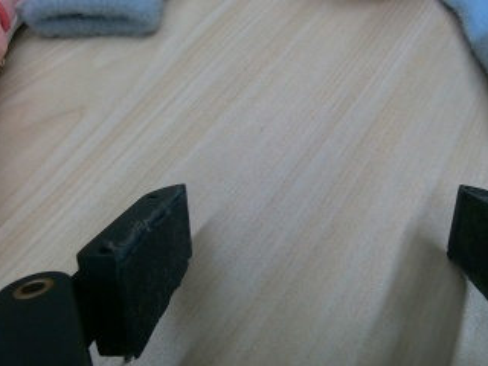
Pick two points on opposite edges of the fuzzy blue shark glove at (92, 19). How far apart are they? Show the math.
Real size ~ 5.6 cm
Edge pixels: (23, 19), (160, 19)
Apparent size = 160 - 23 = 137 px
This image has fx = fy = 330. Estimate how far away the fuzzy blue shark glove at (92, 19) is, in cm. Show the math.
Distance from the camera = focal length * real size / apparent size = 330 * 5.6 / 137 = 13.5 cm
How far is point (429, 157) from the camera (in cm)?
12.0
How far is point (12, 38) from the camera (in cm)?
14.9
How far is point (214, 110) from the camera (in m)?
0.129
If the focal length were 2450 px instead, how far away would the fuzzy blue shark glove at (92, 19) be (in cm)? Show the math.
Distance from the camera = focal length * real size / apparent size = 2450 * 5.6 / 137 = 100.1 cm
